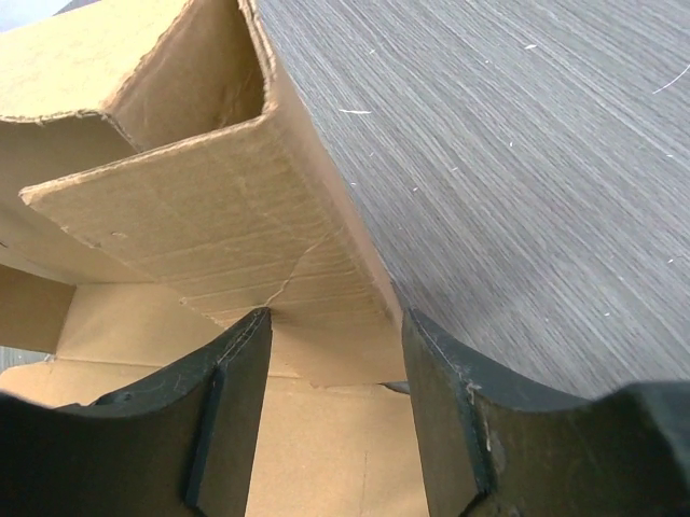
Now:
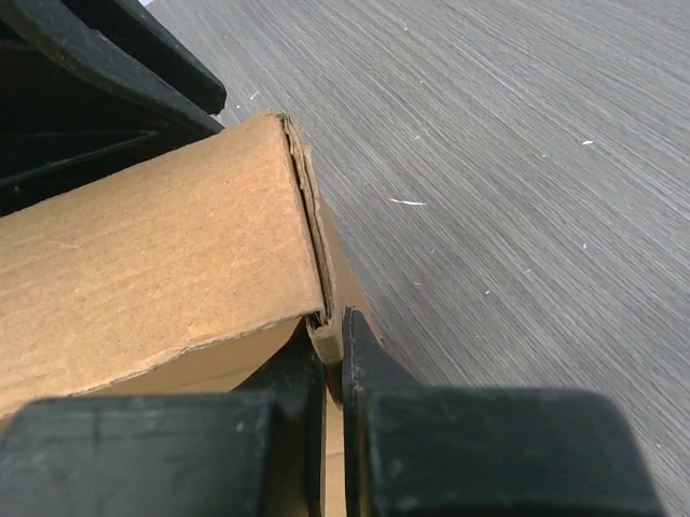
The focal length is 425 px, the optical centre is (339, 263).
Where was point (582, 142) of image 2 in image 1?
[526, 47]
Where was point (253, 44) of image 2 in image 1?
out of view
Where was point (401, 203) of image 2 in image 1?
[349, 112]
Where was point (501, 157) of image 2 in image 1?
[447, 65]
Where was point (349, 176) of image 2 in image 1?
[307, 90]
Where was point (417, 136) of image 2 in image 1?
[372, 50]
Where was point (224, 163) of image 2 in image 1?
out of view
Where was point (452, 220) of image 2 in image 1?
[392, 125]
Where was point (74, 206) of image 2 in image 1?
out of view
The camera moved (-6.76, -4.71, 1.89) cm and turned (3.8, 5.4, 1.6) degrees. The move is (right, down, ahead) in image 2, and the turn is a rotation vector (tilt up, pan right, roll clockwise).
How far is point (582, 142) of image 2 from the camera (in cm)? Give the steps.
In image 1: (526, 47)
Lens distortion: small
Without the rotation = (526, 47) rotated by (-3.8, -5.4, -1.6) degrees = (470, 84)
Parallax in x = 470 - 582 = -112 px
Pixels from centre = 470 - 339 = 131 px
Depth = (focal length · move right - pixels from centre · move ahead) / parallax = (425 · (-6.76) - 131 · 1.89) / (-112) = (-2873 - 247.59) / (-112) = -3120.59 / (-112) = 27.9 cm
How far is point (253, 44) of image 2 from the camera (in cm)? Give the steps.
In image 1: out of view, so can't triangulate
Depth ≈ 41.2 cm
